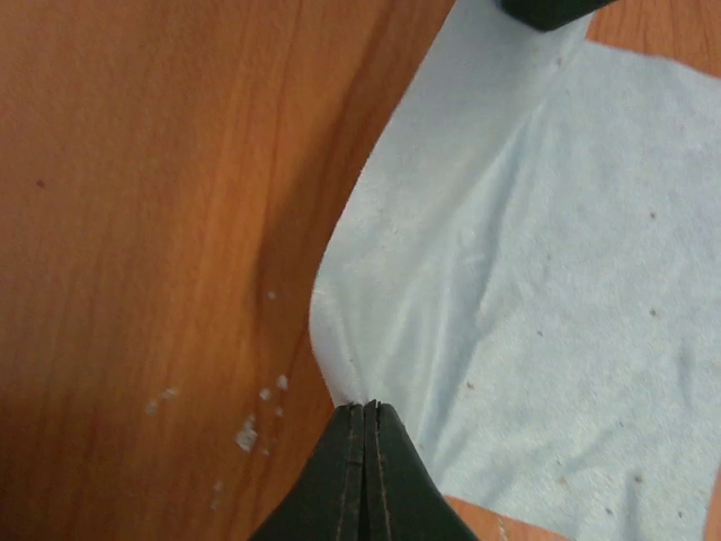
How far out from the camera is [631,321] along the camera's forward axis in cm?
12.1

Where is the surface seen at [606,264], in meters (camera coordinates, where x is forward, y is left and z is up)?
(0.124, -0.071, 0.002)

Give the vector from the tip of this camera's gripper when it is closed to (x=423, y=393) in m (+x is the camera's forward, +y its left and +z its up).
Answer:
(0.021, -0.016, 0.003)

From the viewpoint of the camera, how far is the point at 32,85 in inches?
5.29

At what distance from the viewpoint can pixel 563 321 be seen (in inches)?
4.79

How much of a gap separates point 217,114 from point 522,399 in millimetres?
120

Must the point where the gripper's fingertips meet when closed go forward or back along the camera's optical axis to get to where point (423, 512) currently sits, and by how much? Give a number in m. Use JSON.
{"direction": "back", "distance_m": 0.040}

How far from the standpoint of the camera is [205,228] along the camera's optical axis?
0.127 metres

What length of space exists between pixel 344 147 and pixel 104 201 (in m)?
0.072

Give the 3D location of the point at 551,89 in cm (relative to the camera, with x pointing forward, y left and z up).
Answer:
(13.2, -5.9, 5.5)

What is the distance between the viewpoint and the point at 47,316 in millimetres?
123

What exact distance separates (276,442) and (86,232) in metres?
0.081

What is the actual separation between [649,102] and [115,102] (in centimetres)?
16.2

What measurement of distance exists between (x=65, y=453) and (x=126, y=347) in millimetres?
32

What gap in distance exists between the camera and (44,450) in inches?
4.62

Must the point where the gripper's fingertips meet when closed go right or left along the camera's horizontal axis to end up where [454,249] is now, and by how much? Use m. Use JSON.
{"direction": "right", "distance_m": 0.026}

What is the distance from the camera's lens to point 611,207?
12.7cm

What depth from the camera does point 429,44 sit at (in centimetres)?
13.6

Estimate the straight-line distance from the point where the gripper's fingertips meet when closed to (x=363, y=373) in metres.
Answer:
0.019

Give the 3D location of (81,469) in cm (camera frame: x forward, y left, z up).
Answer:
(11.7, 7.4, -5.3)

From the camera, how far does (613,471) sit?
11.5cm

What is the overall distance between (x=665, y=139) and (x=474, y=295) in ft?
0.249
